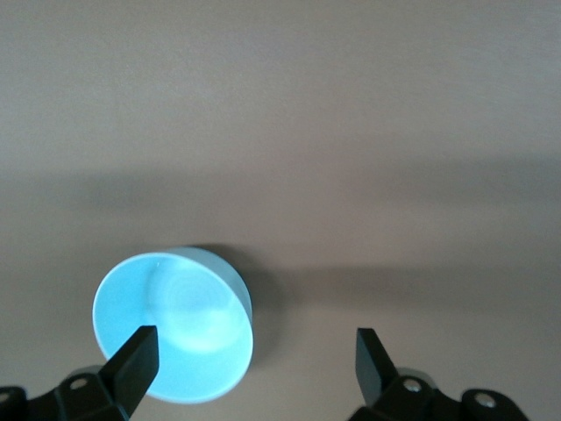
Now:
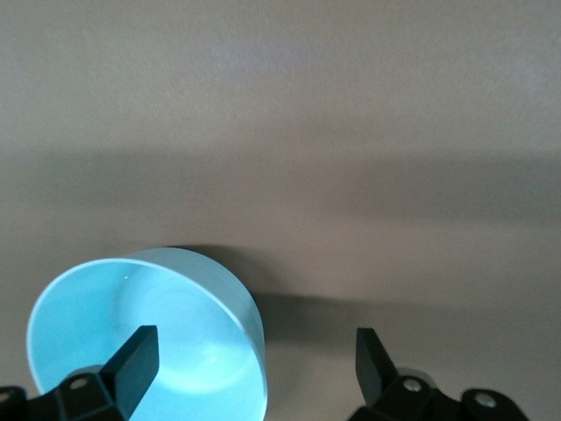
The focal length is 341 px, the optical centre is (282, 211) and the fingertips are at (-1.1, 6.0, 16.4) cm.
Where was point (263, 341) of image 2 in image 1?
[251, 314]
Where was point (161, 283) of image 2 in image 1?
[181, 270]
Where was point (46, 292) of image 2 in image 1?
[101, 284]
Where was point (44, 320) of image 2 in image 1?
[102, 303]
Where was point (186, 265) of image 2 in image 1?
[201, 257]
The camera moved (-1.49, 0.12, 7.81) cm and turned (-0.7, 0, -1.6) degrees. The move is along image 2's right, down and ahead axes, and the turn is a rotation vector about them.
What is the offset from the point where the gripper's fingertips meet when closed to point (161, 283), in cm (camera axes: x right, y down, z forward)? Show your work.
Match in image 1: (181, 270)
Lens distortion: small, but the point shifts too little to triangulate reliably
Estimated depth ~ 19.2 cm
Right of the camera = (x - centre x) * depth / focal length = (161 - 282) * 19.2 / 341 = -6.8 cm
Down from the camera = (y - centre y) * depth / focal length = (283 - 211) * 19.2 / 341 = 4.1 cm
Offset = (right, down, depth) - fingertips = (-6.8, 4.1, 19.2) - (-1.1, 6.0, 16.4) = (-5.7, -1.9, 2.8) cm
Between the fingers? no
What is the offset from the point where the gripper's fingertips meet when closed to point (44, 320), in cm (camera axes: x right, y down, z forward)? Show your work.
Match in image 1: (102, 303)
Lens distortion: small
Without the rotation = (102, 303) rotated by (0.7, 0, 1.6) degrees = (100, 294)
Disparity in x = 100 - 44 = 56 px
Pixels from centre = 100 - 282 = -182 px
Depth = (focal length * move right - pixels from centre * move ahead) / disparity = (341 * (-1.49) - (-182) * 7.81) / 56 = (-508.09 - (-1421.42)) / 56 = 913.33 / 56 = 16.3 cm
Right of the camera ~ -11.6 cm
Down from the camera ~ 5.3 cm
Offset = (right, down, depth) - fingertips = (-11.6, 5.3, 16.3) - (-1.1, 6.0, 16.4) = (-10.5, -0.7, -0.1) cm
Between the fingers? no
